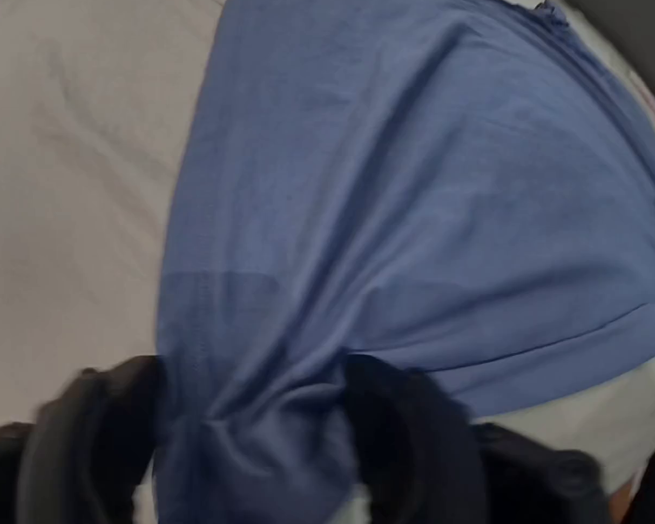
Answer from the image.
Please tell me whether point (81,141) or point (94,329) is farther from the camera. point (81,141)
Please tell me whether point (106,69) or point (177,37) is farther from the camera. point (177,37)
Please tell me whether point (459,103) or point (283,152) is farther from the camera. point (459,103)
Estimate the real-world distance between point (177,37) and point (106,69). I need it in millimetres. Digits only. 61
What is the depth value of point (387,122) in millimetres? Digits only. 186
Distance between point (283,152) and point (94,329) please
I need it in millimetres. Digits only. 122
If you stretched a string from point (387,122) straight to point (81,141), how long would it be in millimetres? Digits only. 190
